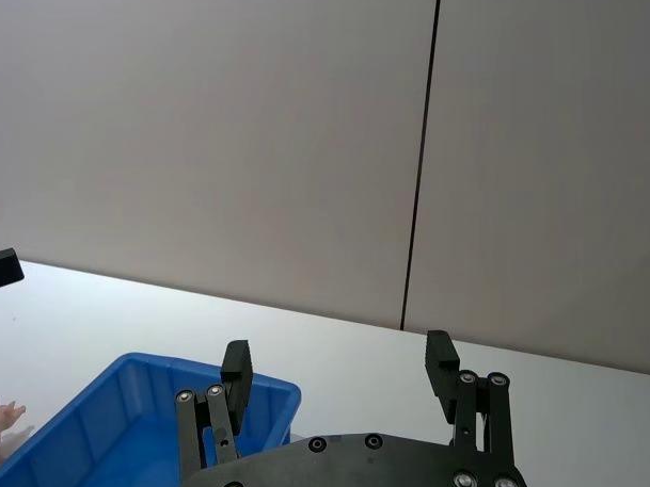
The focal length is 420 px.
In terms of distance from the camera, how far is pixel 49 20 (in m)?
0.556

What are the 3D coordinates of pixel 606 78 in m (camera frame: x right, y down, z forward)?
(0.275, -0.162, 0.406)

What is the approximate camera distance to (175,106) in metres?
0.553

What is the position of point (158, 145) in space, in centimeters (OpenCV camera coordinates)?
(-23.2, -13.7, 58.4)

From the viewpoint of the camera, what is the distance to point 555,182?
45.6 cm

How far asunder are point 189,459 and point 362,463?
5.5cm

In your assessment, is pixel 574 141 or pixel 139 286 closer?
pixel 574 141

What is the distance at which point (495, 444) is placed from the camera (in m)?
0.129

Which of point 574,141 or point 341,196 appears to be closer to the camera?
point 574,141

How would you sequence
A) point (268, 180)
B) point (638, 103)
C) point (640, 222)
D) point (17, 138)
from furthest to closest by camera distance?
point (17, 138) > point (268, 180) > point (640, 222) > point (638, 103)

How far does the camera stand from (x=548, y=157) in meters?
0.449

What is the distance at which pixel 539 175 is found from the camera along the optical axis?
0.458m

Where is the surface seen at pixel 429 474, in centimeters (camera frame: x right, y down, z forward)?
(2.6, 5.8, 10.4)

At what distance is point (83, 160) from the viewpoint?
2.064 feet

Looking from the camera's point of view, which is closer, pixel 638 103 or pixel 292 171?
pixel 638 103

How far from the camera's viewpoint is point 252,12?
0.481 m

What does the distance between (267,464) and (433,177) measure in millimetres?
431

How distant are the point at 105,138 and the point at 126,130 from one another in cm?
4.1

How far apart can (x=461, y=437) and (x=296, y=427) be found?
318 mm

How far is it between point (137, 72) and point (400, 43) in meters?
0.345

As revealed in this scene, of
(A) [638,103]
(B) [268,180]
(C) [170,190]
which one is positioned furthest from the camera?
(C) [170,190]

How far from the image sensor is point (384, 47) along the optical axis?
1.492 feet

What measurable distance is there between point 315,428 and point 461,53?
0.413 m
